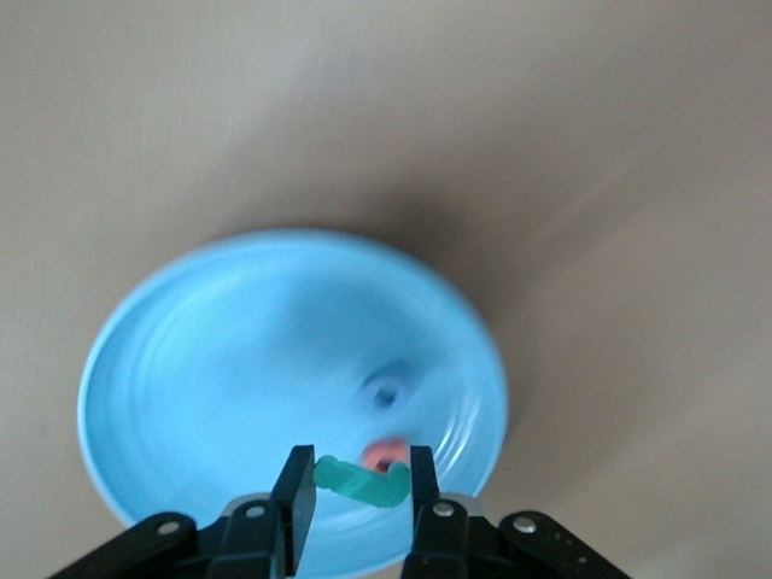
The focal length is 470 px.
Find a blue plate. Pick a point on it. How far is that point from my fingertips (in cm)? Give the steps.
Where the fingertips would meet: at (360, 471), depth: about 16.4 cm
Blue plate: at (274, 340), depth: about 22.2 cm
Forward = object depth - fingertip depth = 22.2 - 16.4 = 5.8 cm
Right of the fingertips: about -4.5 cm
Down from the fingertips: about -4.1 cm
Straight-line distance = sqrt(forward^2 + right^2 + down^2) = sqrt(5.8^2 + (-4.5)^2 + (-4.1)^2) = 8.4 cm
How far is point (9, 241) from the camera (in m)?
0.199
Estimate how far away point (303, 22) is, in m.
0.182
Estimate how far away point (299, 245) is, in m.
0.198
